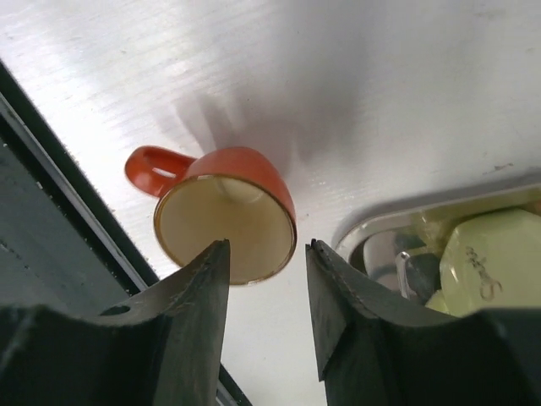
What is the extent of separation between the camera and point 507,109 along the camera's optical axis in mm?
158

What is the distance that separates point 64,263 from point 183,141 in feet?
0.498

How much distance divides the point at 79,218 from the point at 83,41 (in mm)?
122

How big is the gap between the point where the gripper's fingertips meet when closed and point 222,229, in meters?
0.031

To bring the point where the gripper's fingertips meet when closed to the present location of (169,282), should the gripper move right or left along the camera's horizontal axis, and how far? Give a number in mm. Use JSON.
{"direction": "left", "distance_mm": 27}

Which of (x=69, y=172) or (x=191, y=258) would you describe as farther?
(x=69, y=172)

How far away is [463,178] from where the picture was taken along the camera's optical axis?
0.593 ft

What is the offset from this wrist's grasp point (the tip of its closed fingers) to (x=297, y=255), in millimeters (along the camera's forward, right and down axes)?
(75, 19, 15)

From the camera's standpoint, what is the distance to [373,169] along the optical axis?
18.2cm

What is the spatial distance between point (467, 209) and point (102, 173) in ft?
0.703

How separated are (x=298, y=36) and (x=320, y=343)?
128 mm

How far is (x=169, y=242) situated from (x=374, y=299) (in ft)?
0.307

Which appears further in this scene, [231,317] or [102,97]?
[231,317]

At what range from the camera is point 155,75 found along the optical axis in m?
0.162

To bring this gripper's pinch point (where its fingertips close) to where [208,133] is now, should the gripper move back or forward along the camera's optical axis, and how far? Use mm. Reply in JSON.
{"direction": "forward", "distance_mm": 28}

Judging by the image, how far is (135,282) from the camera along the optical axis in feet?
0.856

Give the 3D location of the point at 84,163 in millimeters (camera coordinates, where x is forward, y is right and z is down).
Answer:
(195, -112, -26)

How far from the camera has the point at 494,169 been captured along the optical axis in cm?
17.6

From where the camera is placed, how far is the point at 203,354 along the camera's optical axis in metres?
0.088

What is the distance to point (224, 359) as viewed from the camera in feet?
1.008

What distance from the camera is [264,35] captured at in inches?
5.84

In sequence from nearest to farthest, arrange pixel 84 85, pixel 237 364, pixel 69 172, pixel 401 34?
pixel 401 34, pixel 84 85, pixel 69 172, pixel 237 364

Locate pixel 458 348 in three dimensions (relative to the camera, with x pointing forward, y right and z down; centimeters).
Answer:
(3.4, 1.9, 1.5)

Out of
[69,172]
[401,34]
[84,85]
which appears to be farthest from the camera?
[69,172]

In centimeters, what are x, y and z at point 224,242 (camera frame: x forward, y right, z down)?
(13.6, -1.9, 1.4)

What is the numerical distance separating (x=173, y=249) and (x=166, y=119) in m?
0.073

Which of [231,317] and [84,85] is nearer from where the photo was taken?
[84,85]
